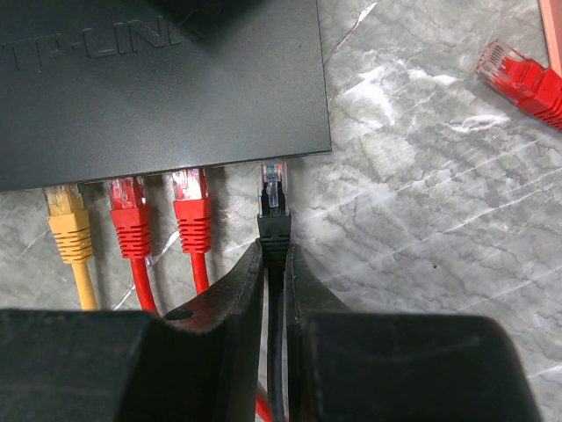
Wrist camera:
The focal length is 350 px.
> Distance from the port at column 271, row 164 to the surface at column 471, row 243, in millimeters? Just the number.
90
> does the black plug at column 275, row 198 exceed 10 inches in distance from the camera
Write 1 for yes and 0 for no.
0
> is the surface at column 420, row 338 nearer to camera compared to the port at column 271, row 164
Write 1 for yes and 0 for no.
1
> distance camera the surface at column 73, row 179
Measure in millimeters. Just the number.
132
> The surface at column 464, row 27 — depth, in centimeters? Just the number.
13.4
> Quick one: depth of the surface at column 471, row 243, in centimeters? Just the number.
14.4
